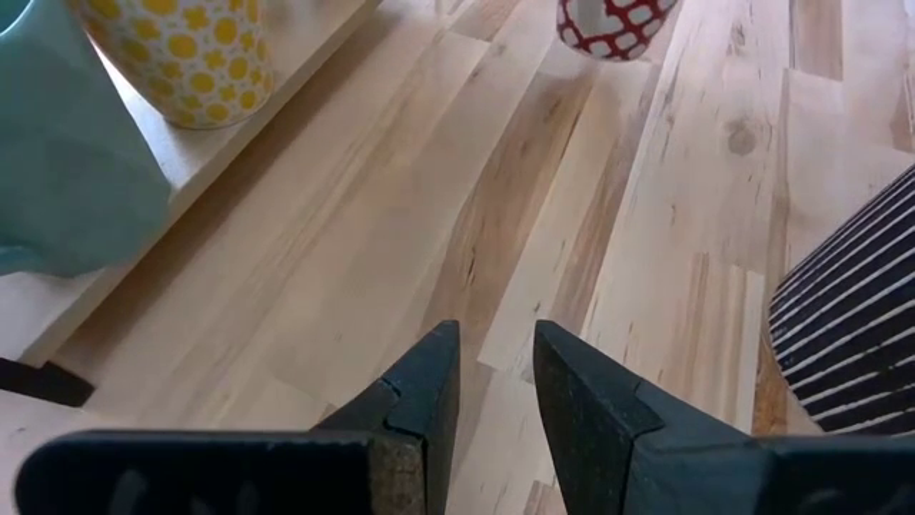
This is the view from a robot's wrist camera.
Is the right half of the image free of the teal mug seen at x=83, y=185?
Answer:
Yes
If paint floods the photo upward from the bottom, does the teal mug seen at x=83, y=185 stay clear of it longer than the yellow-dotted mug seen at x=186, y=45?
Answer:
No
